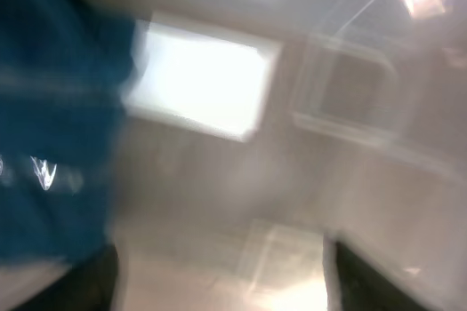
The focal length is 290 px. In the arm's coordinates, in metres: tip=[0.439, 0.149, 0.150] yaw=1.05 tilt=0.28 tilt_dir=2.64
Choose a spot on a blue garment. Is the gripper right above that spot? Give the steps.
Blue garment: pixel (25, 100)
Going straight down, the gripper lands at: (213, 161)
Offset right in the image ≈ -0.126 m
Offset up in the image ≈ 0.051 m
Image right, in the arm's axes = (cos(yaw), sin(yaw)) = (cos(1.05), sin(1.05)) = (0.498, 0.867)
Image up, in the arm's axes = (-sin(yaw), cos(yaw)) = (-0.867, 0.498)
Move = offset right × image right + offset up × image up = -0.126 × (0.498, 0.867) + 0.051 × (-0.867, 0.498) = (-0.107, -0.084) m
Target = tip + move = (0.439, 0.149) + (-0.107, -0.084) = (0.332, 0.065) m
Length of the move = √((-0.107)² + (-0.084)²) = 0.136 m
Lined up (within 0.02 m)? 0.136 ≥ 0.02, so no
